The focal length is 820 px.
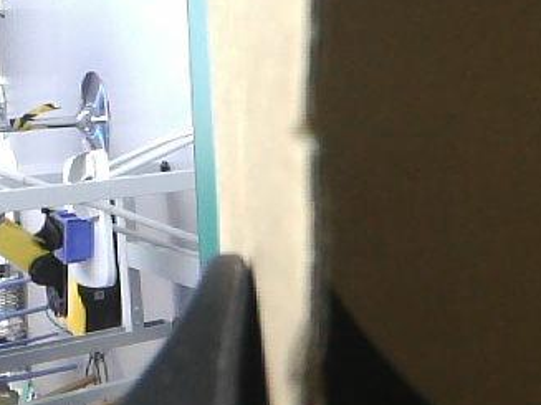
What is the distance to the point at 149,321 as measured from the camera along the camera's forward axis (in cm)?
322.6

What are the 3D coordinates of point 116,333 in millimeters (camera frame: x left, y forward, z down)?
(556, 3040, 467)

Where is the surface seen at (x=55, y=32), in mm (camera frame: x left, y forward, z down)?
(1196, 4450, -944)

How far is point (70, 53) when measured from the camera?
4.257m

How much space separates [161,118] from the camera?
3315 millimetres

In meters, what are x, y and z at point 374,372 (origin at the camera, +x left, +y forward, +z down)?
(-0.010, 0.086, 0.017)

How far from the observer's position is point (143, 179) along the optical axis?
2.036 metres

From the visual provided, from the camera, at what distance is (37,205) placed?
1879 mm

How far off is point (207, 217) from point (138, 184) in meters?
1.472

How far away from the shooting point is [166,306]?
3291 mm

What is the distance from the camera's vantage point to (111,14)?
368.3cm

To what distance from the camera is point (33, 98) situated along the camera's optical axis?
487.7 cm

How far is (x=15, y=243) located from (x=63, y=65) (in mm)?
1231

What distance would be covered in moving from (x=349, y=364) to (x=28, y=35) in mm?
5124

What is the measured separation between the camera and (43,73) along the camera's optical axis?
15.397ft
